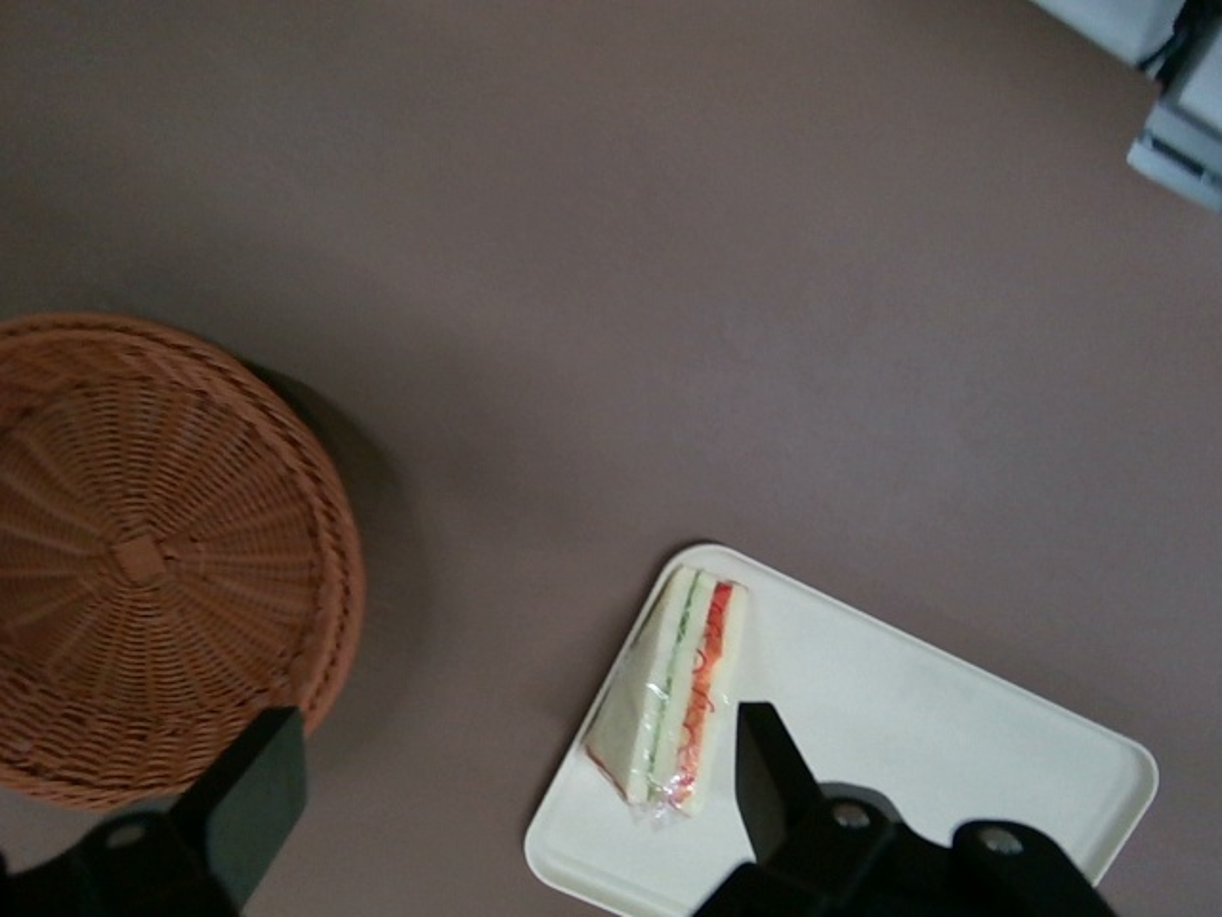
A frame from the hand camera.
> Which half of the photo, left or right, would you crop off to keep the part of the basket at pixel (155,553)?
Right.
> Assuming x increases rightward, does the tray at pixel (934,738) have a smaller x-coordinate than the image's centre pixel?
No.
